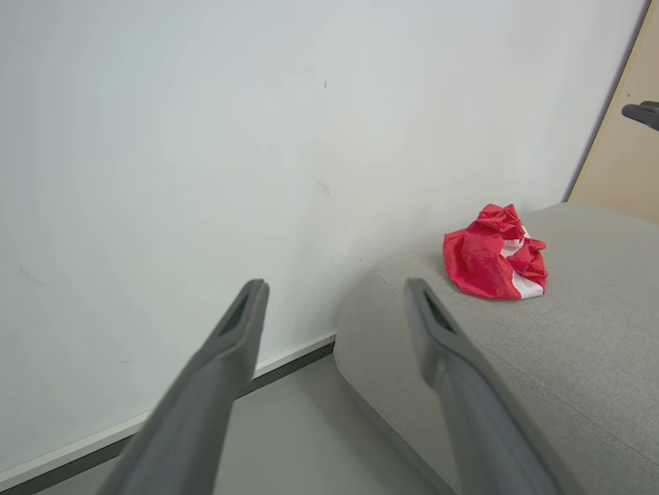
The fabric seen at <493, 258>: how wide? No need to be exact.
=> The fabric seen at <493, 258> measures 6 inches across.
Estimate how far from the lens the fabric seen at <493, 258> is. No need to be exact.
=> The z-distance from the camera to the fabric seen at <493, 258> is 19 inches.
